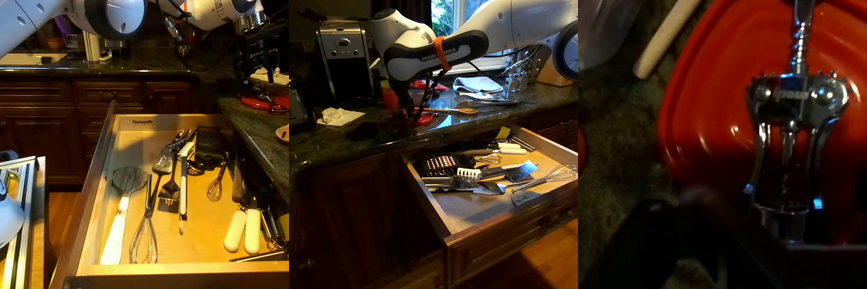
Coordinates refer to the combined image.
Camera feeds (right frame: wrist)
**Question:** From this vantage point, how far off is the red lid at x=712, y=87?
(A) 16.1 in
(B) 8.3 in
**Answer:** (B) 8.3 in

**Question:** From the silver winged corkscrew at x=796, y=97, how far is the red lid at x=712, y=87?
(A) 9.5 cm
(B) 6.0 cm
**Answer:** (B) 6.0 cm

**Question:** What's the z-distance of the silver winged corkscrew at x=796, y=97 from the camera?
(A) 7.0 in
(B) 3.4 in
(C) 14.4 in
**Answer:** (A) 7.0 in

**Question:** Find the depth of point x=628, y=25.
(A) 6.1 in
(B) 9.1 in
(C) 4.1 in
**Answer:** (B) 9.1 in

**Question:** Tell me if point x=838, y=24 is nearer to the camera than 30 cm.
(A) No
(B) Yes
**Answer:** (B) Yes

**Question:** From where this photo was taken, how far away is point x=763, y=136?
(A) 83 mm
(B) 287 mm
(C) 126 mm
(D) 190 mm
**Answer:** (D) 190 mm

